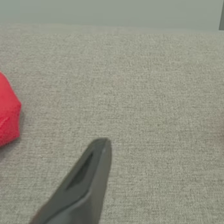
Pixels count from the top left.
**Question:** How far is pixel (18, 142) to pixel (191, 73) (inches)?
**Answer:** 6.3 inches.

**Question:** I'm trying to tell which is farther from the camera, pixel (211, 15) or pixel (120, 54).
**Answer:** Pixel (211, 15).

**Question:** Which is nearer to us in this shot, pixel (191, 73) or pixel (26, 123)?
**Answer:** Pixel (26, 123).

